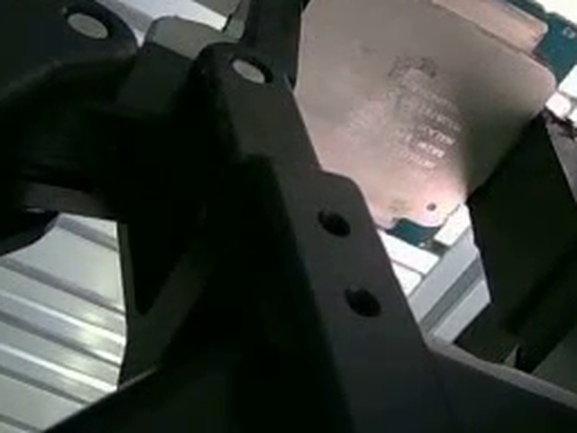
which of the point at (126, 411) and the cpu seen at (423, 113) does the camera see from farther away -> The cpu seen at (423, 113) is further.
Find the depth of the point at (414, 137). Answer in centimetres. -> The camera is 14.8 centimetres from the point at (414, 137).
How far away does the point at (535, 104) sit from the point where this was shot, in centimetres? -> Approximately 14.2 centimetres.
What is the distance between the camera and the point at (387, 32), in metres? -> Approximately 0.135 metres.
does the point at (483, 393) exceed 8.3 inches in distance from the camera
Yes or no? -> no
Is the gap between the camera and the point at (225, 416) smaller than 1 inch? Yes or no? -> no
